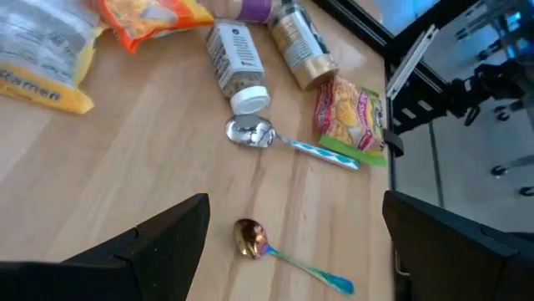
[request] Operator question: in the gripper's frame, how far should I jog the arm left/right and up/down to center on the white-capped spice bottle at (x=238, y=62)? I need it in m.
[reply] Left 0.044 m, up 0.048 m.
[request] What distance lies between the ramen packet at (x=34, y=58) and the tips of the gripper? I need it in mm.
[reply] 219 mm.
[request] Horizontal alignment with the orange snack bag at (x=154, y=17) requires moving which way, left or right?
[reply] Left.
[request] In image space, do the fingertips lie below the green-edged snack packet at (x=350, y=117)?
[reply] Yes.
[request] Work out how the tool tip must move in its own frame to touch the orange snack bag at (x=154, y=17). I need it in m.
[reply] Left 0.125 m, up 0.092 m, forward 0.200 m.
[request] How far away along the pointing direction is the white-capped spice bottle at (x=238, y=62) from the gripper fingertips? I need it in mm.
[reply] 209 mm.
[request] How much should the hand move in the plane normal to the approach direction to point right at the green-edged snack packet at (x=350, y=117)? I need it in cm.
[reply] Right 10.2 cm, down 2.5 cm.
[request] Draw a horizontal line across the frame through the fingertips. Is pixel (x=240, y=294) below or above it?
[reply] Below.
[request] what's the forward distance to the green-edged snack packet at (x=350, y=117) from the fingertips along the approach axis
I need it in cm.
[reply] 27.2 cm.
